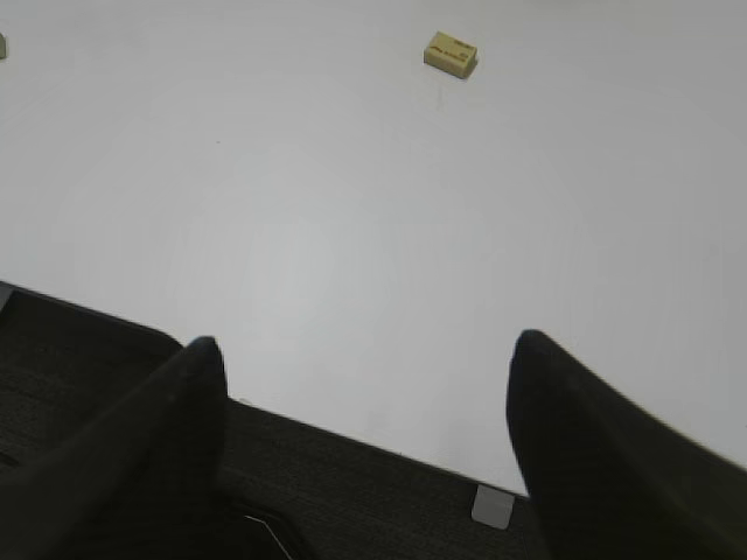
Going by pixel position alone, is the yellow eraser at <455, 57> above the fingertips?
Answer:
Yes.
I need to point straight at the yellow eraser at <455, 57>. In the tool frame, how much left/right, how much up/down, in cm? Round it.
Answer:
The sideways and vertical offset from the gripper's axis to the yellow eraser at <455, 57> is 6 centimetres to the right and 4 centimetres up.
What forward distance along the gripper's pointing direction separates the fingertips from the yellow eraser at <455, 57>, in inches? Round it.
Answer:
Approx. 12 inches.
